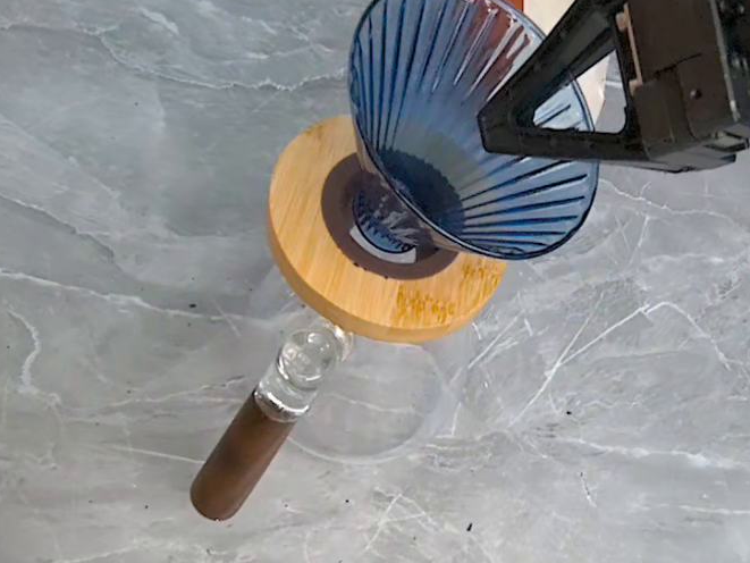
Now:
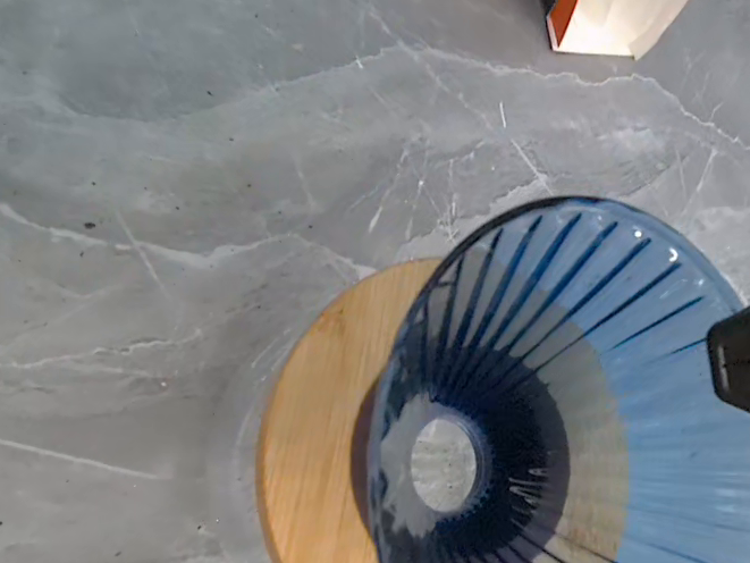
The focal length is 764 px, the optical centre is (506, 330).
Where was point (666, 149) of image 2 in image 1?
[608, 219]
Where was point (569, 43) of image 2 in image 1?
hidden
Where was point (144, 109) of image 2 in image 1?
[223, 229]
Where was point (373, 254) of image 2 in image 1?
hidden
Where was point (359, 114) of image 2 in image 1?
hidden
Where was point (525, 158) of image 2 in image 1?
hidden
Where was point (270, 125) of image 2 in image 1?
hidden
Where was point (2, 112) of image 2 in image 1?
[131, 240]
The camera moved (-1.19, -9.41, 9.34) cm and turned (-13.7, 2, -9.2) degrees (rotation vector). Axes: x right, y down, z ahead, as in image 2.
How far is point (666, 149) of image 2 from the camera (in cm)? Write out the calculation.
Match in image 1: (608, 219)
Lens distortion: small, but non-square pixels can throw off triangulation
Estimated depth ≈ 41.2 cm
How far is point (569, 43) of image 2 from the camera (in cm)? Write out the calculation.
Match in image 1: hidden, so can't triangulate
Estimated depth ≈ 38.6 cm
